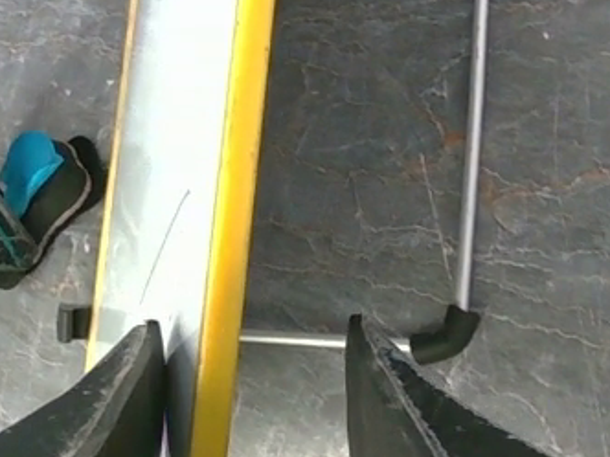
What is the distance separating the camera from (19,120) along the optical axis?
1.266ft

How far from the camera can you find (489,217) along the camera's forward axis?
271 millimetres

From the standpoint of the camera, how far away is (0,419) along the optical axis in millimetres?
360

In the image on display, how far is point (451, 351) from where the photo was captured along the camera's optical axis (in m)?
0.267

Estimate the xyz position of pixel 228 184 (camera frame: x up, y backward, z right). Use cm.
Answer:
(0.7, -11.9, -1.2)

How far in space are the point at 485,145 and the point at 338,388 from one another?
10.0cm

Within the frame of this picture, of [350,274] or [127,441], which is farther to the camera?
[350,274]

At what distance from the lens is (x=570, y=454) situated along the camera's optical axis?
247 millimetres

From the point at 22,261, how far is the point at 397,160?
0.566 ft

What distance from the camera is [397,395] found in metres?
0.105

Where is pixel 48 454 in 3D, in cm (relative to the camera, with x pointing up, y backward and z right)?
(-2.4, -8.3, -2.8)

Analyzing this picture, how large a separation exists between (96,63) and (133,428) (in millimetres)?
292

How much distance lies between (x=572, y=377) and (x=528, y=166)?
0.070 metres

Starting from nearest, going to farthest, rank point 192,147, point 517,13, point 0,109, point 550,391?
point 192,147 < point 550,391 < point 517,13 < point 0,109

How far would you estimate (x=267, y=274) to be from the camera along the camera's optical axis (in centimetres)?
30.7

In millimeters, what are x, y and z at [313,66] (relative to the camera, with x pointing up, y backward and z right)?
(63, -313, 3)

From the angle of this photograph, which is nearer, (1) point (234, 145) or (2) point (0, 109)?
(1) point (234, 145)

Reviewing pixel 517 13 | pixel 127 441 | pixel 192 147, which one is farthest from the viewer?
pixel 517 13

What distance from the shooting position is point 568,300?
25.5 centimetres

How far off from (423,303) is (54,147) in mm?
174

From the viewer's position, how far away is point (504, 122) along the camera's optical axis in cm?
27.4

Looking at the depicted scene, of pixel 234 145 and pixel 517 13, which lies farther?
pixel 517 13

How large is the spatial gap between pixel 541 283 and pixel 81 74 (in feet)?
0.756
